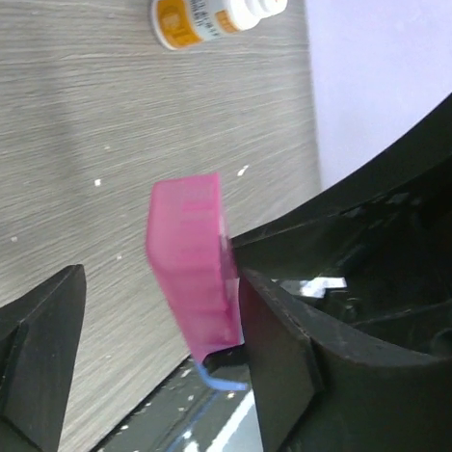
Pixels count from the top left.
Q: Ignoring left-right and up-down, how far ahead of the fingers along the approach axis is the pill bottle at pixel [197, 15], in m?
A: Approximately 0.261 m
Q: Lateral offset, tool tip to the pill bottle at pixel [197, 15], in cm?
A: Right: 2.8 cm
